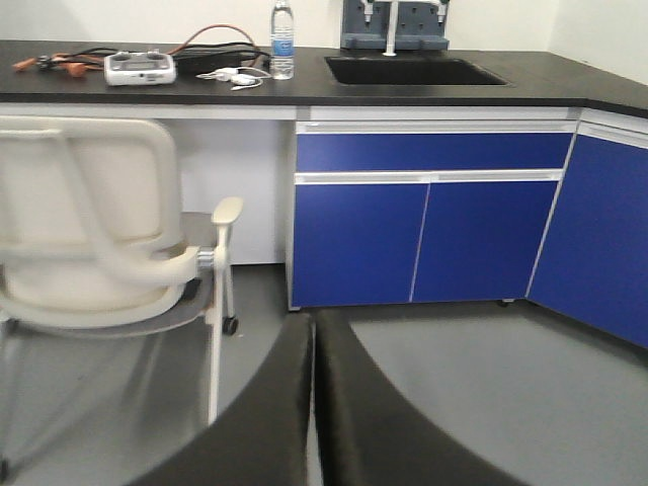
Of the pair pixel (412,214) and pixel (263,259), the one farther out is pixel (263,259).
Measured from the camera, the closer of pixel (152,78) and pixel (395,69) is pixel (152,78).
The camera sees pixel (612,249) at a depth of 145 cm.
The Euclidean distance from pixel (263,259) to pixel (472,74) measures 98 cm.
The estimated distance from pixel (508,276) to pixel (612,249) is 31 cm.
